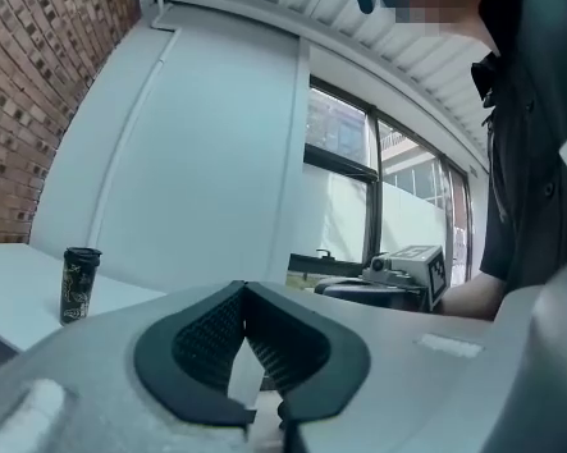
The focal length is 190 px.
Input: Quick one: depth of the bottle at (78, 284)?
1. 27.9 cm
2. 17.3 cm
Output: 1. 27.9 cm
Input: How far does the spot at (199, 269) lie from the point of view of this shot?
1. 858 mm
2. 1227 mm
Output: 1. 858 mm
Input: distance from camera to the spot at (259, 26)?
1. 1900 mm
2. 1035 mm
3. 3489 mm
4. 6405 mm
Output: 2. 1035 mm
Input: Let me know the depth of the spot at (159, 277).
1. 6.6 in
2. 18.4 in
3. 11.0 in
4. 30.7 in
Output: 4. 30.7 in
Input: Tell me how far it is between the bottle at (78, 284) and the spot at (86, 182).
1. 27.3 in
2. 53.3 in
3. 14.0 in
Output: 1. 27.3 in
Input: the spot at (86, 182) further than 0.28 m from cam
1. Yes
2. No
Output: 1. Yes
